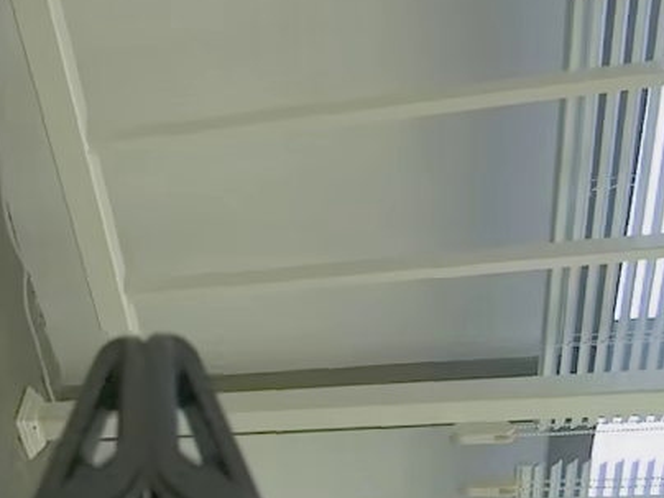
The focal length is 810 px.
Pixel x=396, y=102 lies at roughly 31 in from the camera.
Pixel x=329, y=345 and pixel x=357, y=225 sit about 7 in from each other.
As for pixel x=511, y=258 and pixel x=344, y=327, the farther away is pixel x=344, y=327.
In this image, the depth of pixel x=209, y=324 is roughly 41 in.
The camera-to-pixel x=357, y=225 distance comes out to 38 in.
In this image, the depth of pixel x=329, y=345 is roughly 42 in.
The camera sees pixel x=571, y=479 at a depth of 45 in.
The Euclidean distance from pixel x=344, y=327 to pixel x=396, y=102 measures 14 in.
